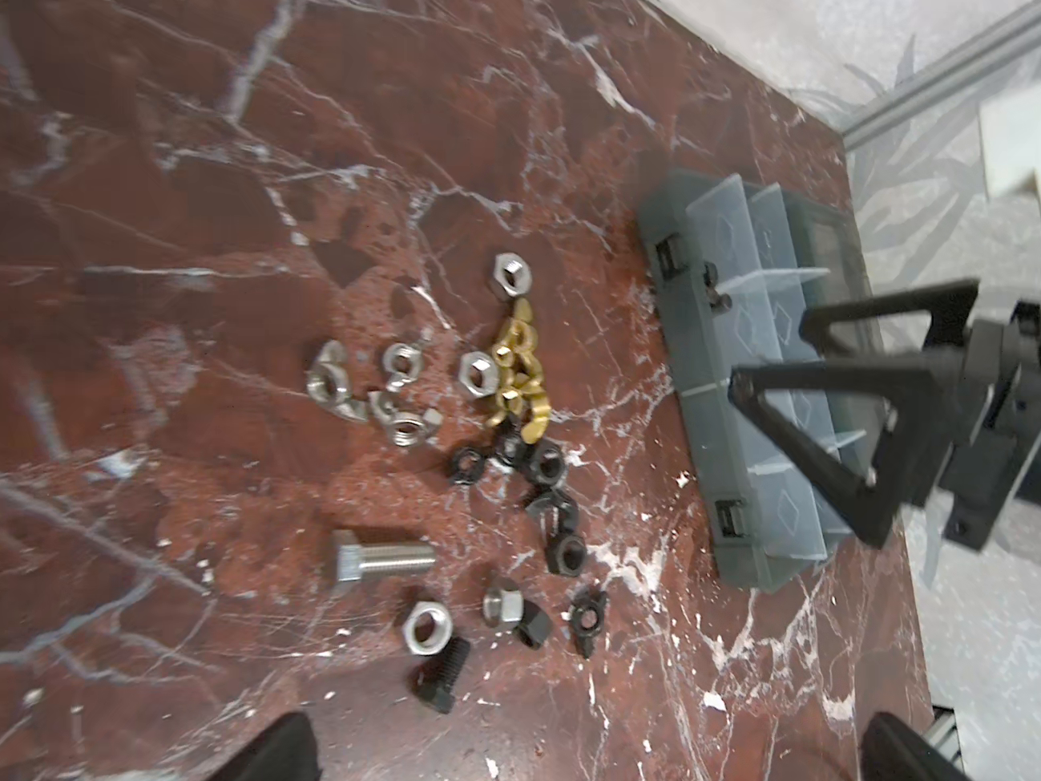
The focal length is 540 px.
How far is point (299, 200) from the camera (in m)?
0.267
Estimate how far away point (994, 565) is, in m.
0.650
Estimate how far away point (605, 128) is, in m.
0.417
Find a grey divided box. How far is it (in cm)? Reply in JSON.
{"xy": [750, 252], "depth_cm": 42.0}
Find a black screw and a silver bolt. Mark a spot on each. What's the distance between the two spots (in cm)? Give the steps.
Black screw: at (434, 689), depth ≈ 26.2 cm
Silver bolt: at (386, 559), depth ≈ 25.5 cm
Gap in the image plane ≈ 6.4 cm
Depth gap = 26.2 - 25.5 = 0.7 cm
Total distance = sqrt(gap in the image plane^2 + depth gap^2) = sqrt(6.4^2 + 0.7^2) = 6.4 cm
